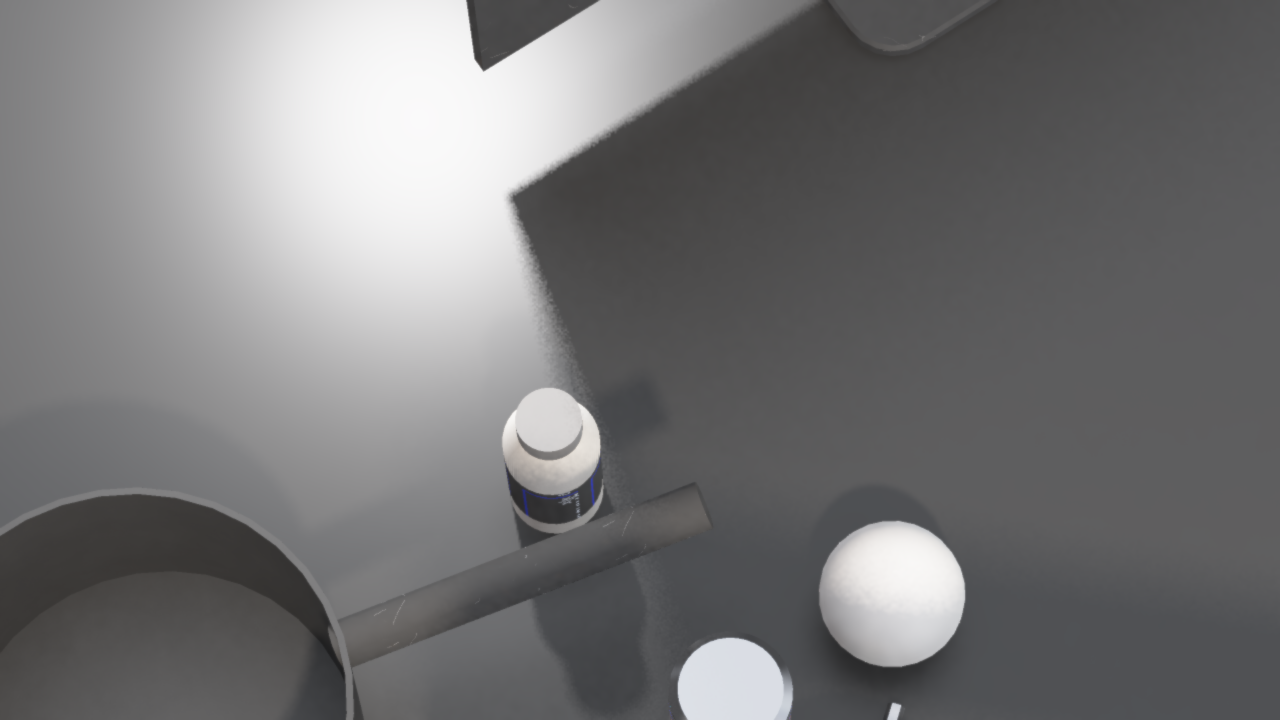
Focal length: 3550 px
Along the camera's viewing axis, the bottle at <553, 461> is 1.59 metres out.
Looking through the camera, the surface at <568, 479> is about 1.61 metres away.
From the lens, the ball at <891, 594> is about 1.59 metres away.
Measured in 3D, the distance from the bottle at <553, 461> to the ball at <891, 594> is 0.16 metres.
